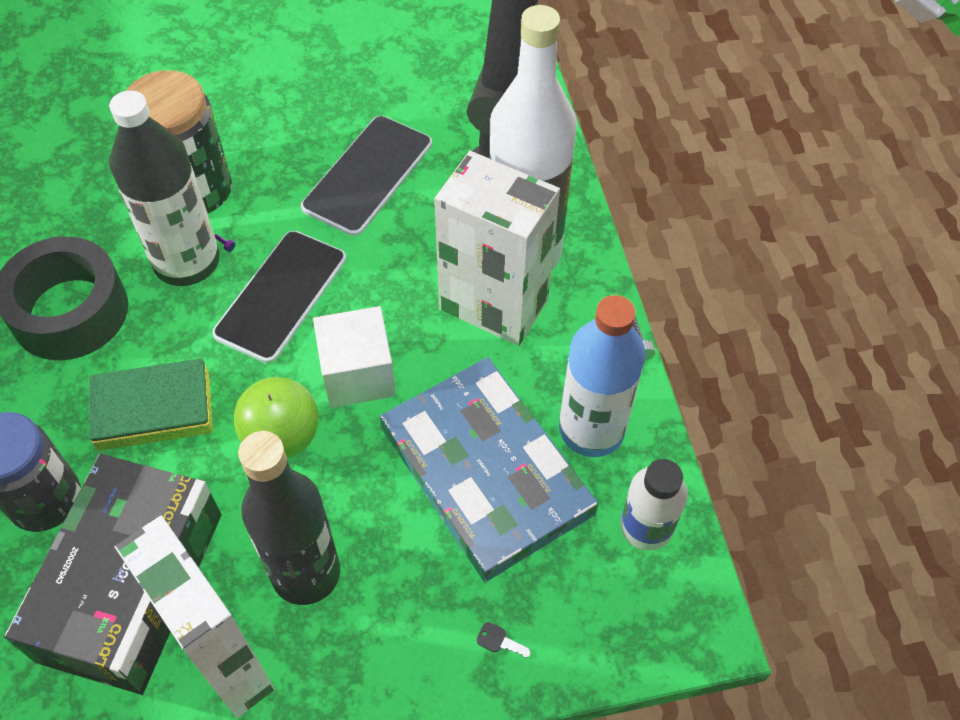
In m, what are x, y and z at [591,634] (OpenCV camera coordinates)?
(0.093, 0.229, 0.903)

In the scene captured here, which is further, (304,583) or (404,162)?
(404,162)

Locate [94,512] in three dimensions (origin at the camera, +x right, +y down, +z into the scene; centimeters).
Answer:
(-31.4, 12.4, 88.0)

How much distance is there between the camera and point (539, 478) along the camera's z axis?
947mm

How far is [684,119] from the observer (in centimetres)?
241.7

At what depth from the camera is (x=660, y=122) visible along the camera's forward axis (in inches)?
94.97

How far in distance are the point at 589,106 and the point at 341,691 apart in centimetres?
180.7

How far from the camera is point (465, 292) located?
1.021 metres

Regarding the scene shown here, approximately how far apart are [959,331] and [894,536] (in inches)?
18.92

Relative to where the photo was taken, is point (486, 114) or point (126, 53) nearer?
point (486, 114)

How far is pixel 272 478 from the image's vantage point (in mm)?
739

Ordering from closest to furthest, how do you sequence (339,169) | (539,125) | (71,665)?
(71,665), (539,125), (339,169)

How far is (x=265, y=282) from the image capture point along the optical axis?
1077 millimetres

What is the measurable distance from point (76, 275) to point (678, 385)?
4.133 feet

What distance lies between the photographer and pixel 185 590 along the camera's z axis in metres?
0.723

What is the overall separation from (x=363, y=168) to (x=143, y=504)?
1.469ft

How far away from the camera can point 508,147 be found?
3.072ft

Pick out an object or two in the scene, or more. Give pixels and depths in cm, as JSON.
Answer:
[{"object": "box", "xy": [195, 615], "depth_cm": 71.4}]
